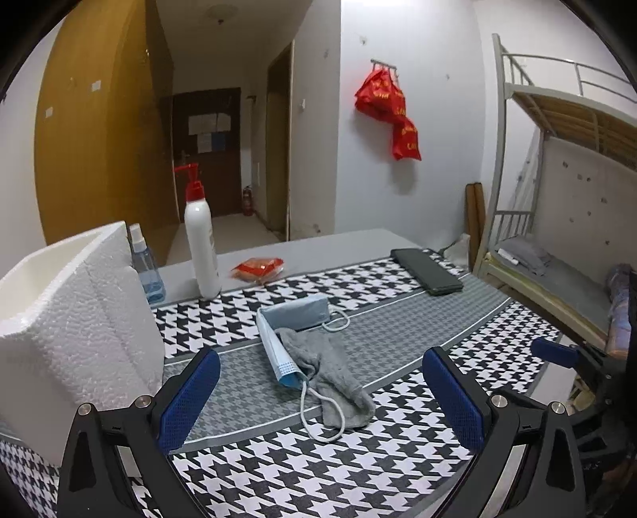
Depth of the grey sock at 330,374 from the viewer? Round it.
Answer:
Approximately 8 inches.
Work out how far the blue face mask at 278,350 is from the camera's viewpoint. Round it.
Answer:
I'd say 8 inches.
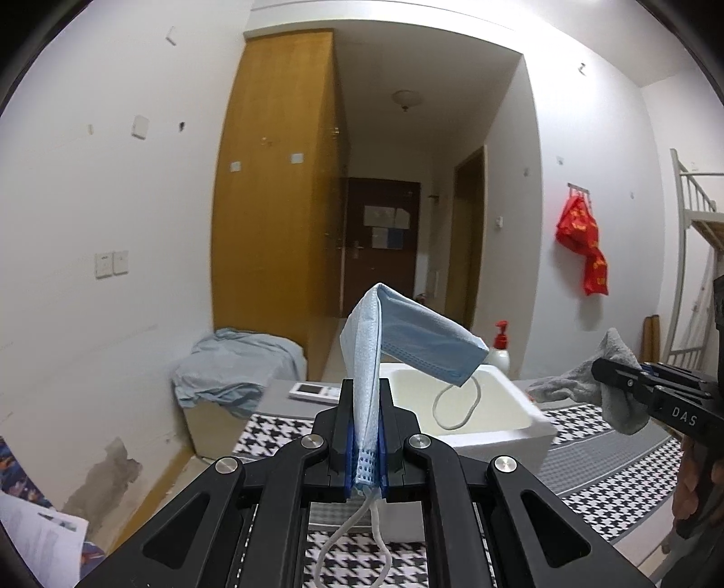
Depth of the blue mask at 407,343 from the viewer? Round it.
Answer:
Approximately 6 inches.
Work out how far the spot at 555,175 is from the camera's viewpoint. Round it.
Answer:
I'd say 47 inches.
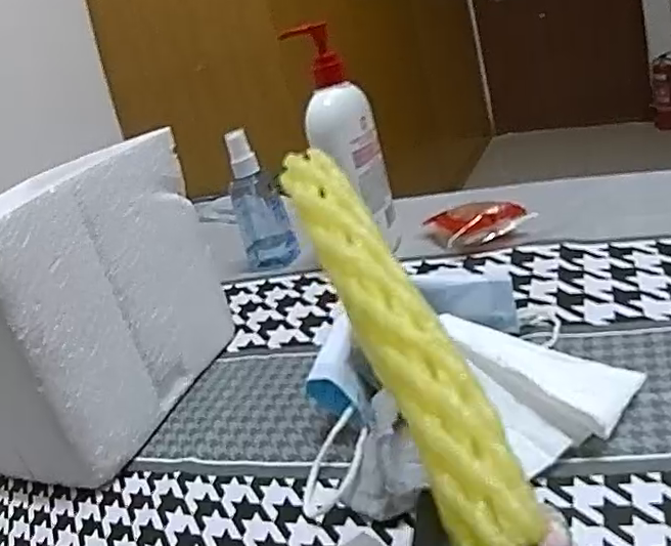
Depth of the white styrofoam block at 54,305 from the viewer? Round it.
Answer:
Approximately 12 inches.
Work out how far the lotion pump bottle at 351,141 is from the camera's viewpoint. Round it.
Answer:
I'd say 19 inches.
